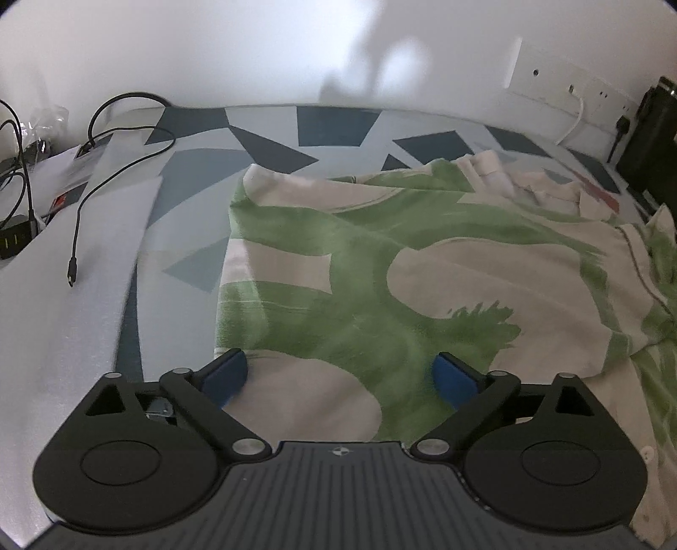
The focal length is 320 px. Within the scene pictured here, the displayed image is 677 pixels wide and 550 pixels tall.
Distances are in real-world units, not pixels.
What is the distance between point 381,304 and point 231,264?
9.5 cm

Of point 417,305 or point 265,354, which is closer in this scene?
point 265,354

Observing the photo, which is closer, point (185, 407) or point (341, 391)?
point (185, 407)

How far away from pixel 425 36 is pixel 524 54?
161mm

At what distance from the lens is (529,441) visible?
0.056 meters

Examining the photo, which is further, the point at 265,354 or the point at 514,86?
the point at 514,86

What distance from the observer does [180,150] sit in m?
0.297

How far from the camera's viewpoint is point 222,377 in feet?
0.393

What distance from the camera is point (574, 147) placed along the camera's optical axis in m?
0.435

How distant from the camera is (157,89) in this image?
0.326 m

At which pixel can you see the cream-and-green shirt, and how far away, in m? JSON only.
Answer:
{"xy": [381, 263], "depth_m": 0.199}

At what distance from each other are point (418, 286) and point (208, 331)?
129 millimetres

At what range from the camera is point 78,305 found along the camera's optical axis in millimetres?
174

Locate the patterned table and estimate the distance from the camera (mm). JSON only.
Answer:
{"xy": [262, 130], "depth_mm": 324}

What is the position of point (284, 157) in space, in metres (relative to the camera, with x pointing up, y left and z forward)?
(0.119, 0.055, 0.290)

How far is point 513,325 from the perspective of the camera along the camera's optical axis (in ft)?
0.589

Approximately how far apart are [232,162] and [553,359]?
1.040 ft

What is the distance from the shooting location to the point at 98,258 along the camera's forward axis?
20.1cm

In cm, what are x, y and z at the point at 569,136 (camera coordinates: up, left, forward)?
(25.9, -41.8, 41.9)
